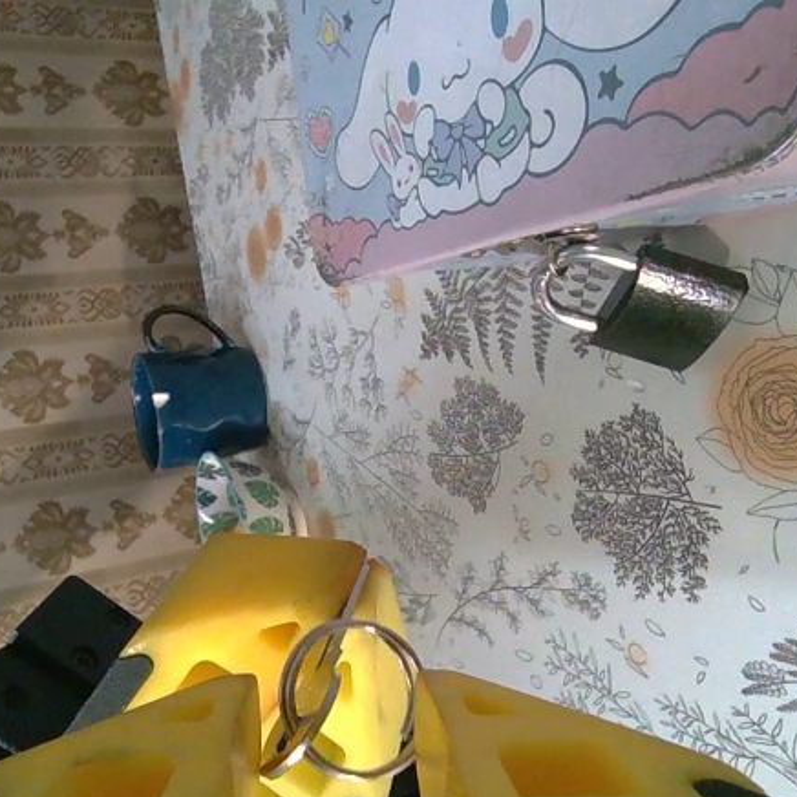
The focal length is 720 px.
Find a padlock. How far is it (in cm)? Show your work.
Location: (673, 302)
Endpoints: (541, 266), (723, 327)
Apparent span = √((723 − 541)² + (327 − 266)²) = 192 px
Real span ≈ 5.0 cm
Distance = focal length × real span ÷ apparent span = 720 × 5.0 ÷ 192 = 18.8 cm
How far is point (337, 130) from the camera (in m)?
0.220
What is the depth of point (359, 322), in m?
0.385
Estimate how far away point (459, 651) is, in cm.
34.6
